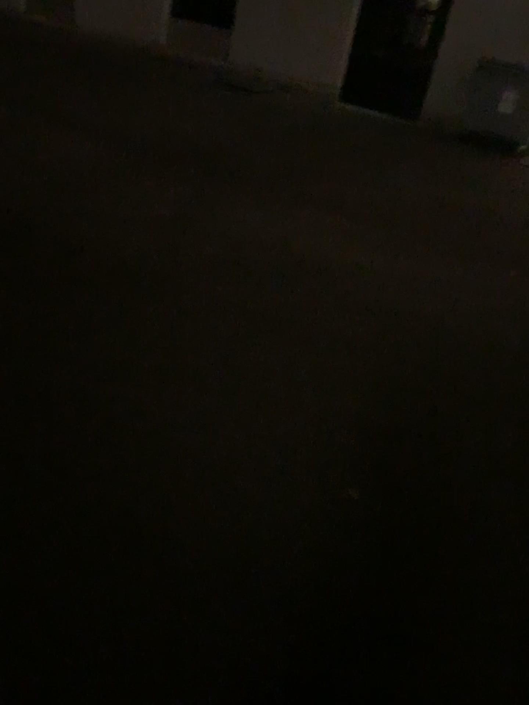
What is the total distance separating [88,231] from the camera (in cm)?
402

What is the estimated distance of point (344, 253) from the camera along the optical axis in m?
4.41

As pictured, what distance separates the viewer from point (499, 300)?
159 inches

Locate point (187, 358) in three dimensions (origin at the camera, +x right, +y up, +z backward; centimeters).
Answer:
(-36, -6, -280)

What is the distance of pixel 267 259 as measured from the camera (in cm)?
409

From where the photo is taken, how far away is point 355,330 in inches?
130

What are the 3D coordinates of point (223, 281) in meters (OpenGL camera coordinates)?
(-0.25, 0.40, -3.66)

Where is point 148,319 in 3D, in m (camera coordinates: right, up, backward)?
(-0.60, 0.13, -3.08)

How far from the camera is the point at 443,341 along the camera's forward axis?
11.0 feet

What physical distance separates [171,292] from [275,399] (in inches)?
45.3

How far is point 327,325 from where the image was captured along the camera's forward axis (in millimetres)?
3320

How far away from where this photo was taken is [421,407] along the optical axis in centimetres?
270

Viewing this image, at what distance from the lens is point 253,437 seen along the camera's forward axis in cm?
233

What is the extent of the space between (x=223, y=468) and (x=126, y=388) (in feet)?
2.05
